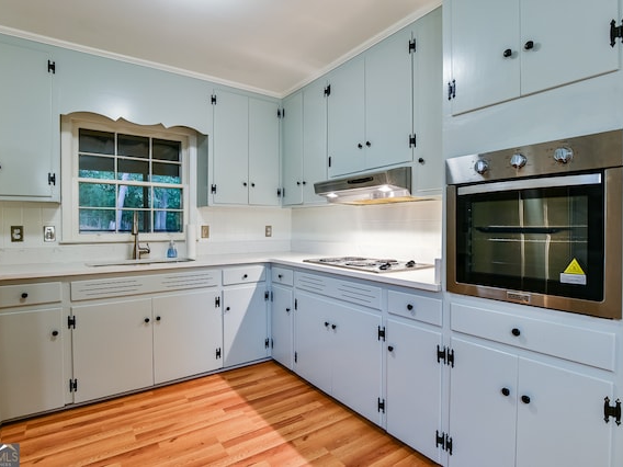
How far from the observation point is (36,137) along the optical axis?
7.63 feet

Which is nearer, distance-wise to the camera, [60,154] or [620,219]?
[620,219]

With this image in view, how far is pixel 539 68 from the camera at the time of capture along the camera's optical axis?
1.39 metres

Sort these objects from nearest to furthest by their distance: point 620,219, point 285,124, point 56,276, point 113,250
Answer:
point 620,219, point 56,276, point 113,250, point 285,124

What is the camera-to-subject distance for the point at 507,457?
58.1 inches

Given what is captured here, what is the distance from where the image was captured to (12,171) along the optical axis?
7.39 feet

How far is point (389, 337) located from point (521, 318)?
718 millimetres

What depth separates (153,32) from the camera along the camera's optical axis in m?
2.29

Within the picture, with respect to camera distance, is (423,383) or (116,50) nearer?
(423,383)

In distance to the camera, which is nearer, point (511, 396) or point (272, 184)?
point (511, 396)

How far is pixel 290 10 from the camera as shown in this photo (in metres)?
2.07

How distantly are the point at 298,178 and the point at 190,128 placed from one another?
3.42ft

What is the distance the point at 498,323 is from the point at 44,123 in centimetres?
296

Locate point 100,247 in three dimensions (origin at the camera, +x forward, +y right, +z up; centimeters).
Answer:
(279, -170, -11)

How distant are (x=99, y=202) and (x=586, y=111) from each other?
3.14m

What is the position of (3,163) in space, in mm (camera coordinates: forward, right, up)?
(2223, -1996, 452)

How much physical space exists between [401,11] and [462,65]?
741mm

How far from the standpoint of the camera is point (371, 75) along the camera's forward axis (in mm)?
2460

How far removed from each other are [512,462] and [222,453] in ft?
4.54

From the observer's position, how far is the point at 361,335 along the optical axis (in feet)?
7.05

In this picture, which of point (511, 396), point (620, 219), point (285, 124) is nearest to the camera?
point (620, 219)

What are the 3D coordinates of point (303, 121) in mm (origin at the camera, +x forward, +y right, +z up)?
(3157, -78, 1007)

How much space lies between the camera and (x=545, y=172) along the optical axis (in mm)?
1354
